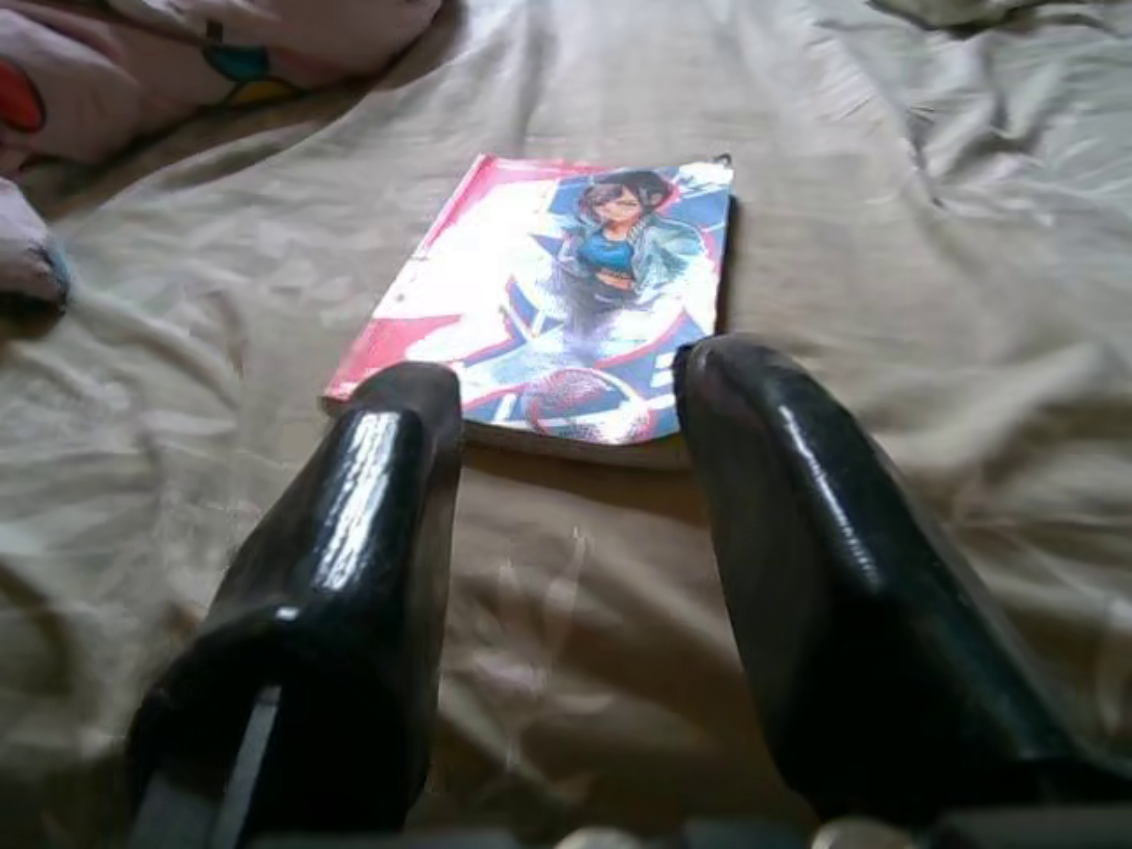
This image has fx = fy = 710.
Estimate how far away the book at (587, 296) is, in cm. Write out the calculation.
Physical size ~ 15.0 cm
Edge pixels: (399, 270), (717, 314)
Size in pixels = sqrt((717 - 399)**2 + (314 - 270)**2) = 321 px
Distance = focal length * physical size / size in pixels = 710 * 15.0 / 321 = 33.2 cm
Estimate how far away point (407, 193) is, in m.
0.404
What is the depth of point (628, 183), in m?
0.381
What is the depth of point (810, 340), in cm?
29.7
